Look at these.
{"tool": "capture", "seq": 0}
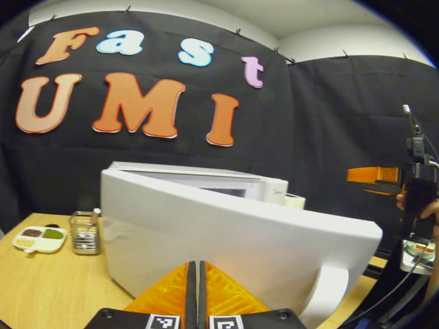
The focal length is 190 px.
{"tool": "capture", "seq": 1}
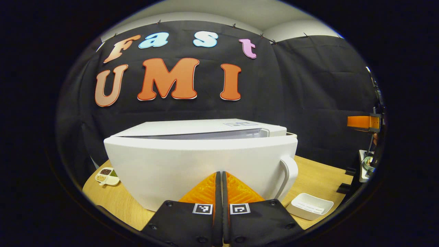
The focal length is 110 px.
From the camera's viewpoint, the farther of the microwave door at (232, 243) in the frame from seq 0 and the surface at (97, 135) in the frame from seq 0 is the surface at (97, 135) in the frame from seq 0.
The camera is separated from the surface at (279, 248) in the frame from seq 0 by 4 in.
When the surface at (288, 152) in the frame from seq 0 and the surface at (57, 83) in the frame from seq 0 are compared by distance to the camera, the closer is the surface at (57, 83) in the frame from seq 0.
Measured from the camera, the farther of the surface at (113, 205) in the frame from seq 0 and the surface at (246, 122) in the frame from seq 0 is the surface at (246, 122) in the frame from seq 0.
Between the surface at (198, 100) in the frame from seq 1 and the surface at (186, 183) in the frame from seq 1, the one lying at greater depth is the surface at (198, 100) in the frame from seq 1.
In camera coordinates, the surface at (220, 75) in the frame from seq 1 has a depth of 27 in.
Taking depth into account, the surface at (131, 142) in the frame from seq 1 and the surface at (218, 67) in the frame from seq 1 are 30 in apart.
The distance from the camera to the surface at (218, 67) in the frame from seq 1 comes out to 27 in.
